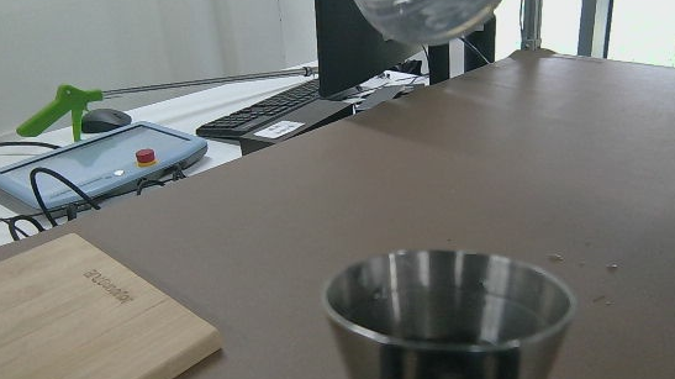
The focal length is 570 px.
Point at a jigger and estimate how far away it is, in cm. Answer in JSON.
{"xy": [449, 336], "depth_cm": 12.9}
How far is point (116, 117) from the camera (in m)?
1.201
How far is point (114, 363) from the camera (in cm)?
38.2
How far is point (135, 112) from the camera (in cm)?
130.3
